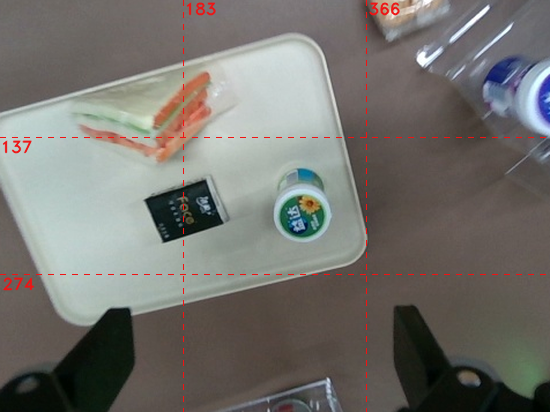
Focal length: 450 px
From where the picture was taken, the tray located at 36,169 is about fifty centimetres away.
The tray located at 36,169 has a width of twenty-seven centimetres.
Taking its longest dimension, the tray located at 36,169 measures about thirty-nine centimetres.
